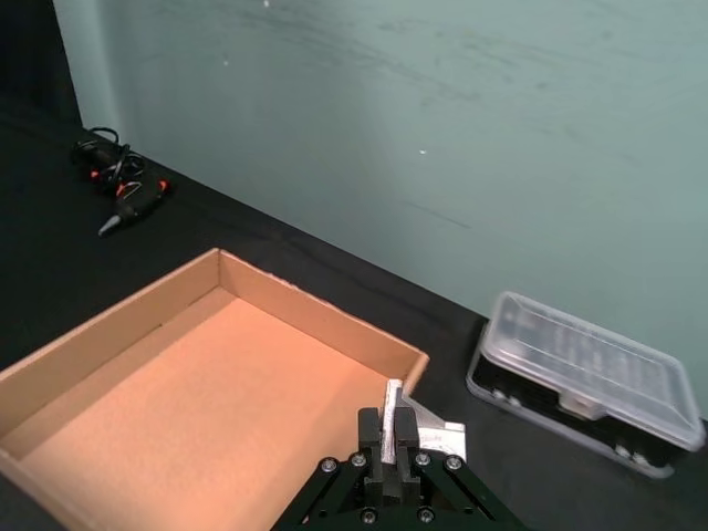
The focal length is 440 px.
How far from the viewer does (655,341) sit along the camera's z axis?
63.1cm

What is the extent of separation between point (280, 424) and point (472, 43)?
53.0cm

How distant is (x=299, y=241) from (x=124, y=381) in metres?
0.23

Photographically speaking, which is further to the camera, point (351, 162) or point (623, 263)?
point (351, 162)

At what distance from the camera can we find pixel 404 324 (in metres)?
0.41

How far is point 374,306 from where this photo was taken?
1.370 ft

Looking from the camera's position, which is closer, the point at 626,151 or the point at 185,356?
the point at 185,356

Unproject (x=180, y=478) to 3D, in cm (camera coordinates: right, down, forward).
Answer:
(-10.1, 12.5, 25.4)

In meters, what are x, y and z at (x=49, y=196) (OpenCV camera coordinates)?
(-0.323, -0.075, 0.459)

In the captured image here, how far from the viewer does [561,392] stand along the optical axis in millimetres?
316

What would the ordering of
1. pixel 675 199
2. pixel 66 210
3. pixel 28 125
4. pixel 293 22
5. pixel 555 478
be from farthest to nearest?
pixel 293 22 > pixel 28 125 > pixel 675 199 > pixel 66 210 > pixel 555 478

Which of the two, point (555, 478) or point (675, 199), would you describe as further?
point (675, 199)

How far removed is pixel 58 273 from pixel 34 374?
0.467ft

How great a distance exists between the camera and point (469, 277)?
2.415ft

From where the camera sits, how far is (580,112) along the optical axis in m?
0.55

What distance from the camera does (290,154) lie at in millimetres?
797

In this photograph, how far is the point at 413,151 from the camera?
680mm

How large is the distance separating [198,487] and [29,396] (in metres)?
0.12

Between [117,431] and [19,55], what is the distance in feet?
2.79

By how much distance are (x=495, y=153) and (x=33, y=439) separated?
0.60m

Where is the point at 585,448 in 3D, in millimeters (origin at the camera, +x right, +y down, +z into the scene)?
(178, 140, 330)

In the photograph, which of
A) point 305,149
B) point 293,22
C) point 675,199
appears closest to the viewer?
point 675,199

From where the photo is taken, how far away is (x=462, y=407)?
0.34m
